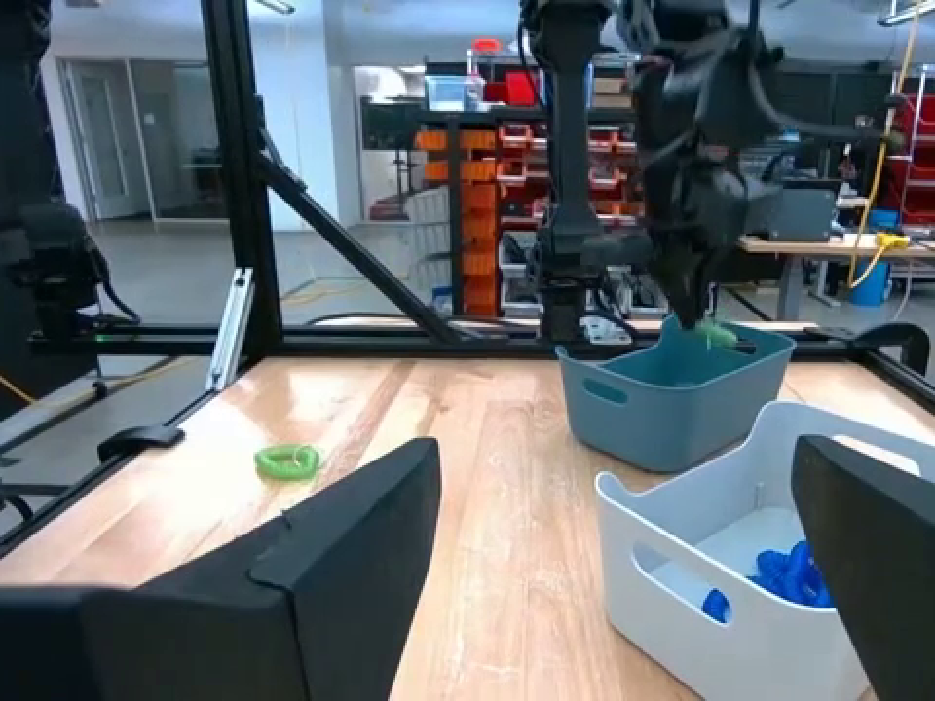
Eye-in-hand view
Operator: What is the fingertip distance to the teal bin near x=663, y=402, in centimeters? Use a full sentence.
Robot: The Euclidean distance from the gripper fingertips to the teal bin near x=663, y=402 is 36.3 cm.
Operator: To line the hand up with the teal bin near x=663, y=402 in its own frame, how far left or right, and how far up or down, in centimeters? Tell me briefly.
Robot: You'd move 7.2 cm to the right and 14.1 cm down.
